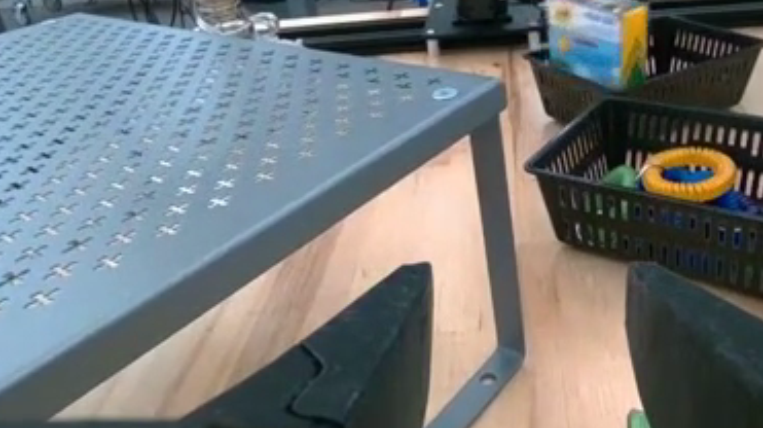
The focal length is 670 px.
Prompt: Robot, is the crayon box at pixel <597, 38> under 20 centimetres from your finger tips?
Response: No.

